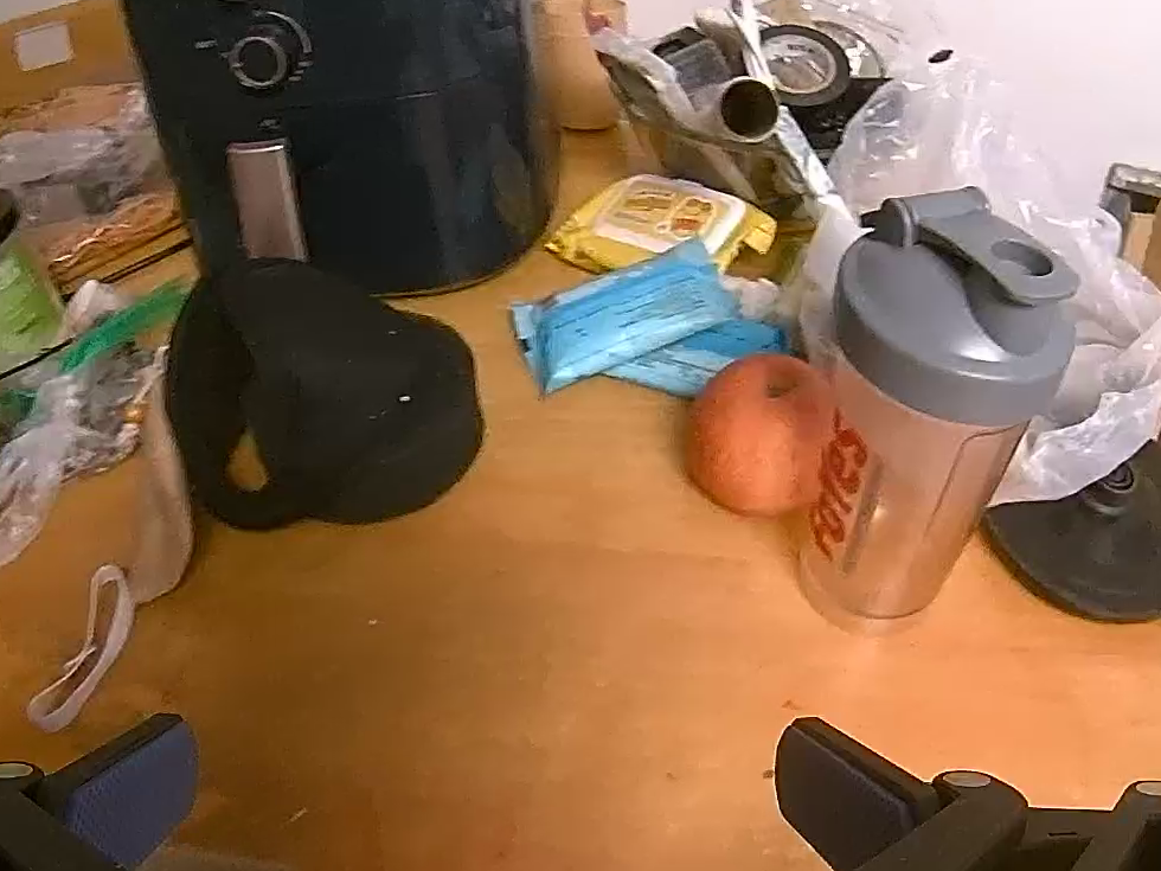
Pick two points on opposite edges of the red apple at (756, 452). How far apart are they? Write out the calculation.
Physical span ~ 7.5 cm
Edges: (751, 515), (764, 354)
Span in pixels = sqrt((764 - 751)**2 + (515 - 354)**2) = 162 px
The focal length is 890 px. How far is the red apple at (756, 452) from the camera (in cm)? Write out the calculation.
Depth = focal length * physical span / span in pixels = 890 * 7.5 / 162 = 41.2 cm
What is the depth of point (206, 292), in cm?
40.3
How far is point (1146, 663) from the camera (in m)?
0.336
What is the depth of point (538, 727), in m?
0.363
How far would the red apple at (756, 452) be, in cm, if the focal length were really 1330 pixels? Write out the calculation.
Depth = focal length * physical span / span in pixels = 1330 * 7.5 / 162 = 61.6 cm
